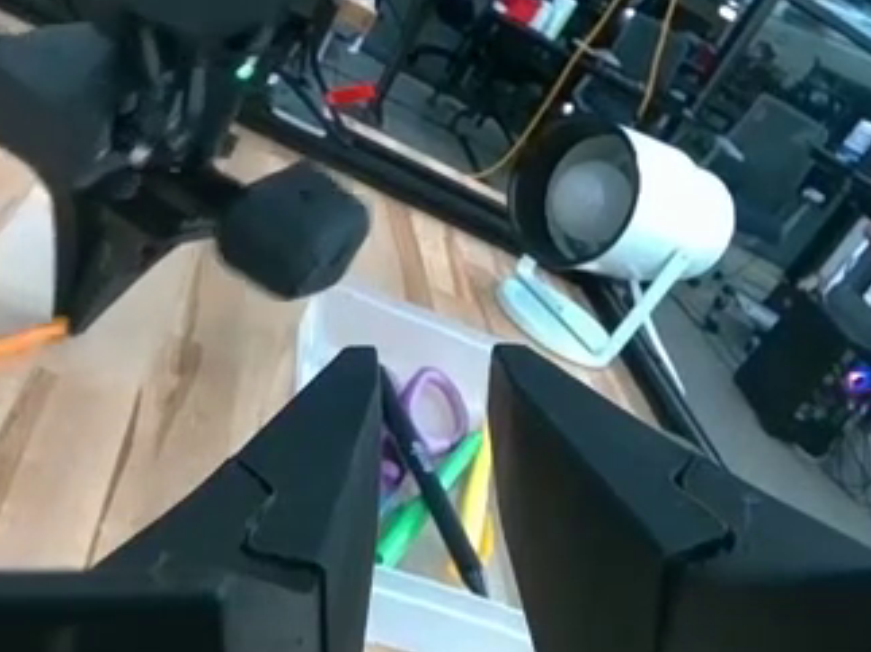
Answer right or left: which side of the gripper is the black pen located at (467, 567) on in the image?
Right
Hey, if I want the gripper to keep clear of the black pen located at (467, 567), should it head down or up in the picture?
Up
